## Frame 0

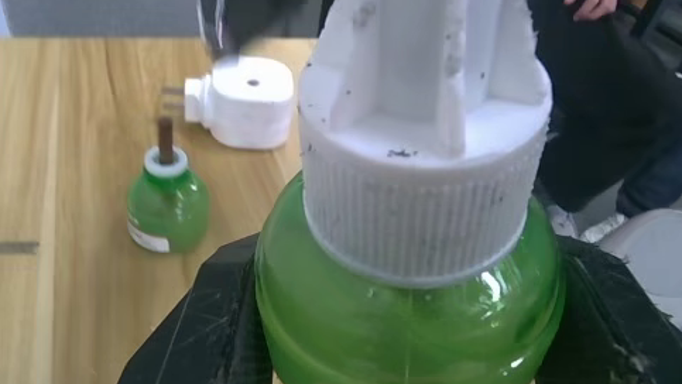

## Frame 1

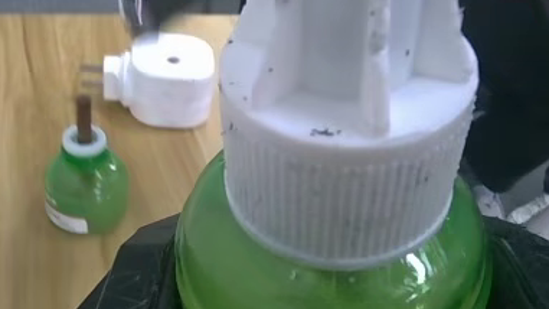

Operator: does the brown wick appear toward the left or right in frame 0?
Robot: Left.
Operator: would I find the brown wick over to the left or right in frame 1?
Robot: Left.
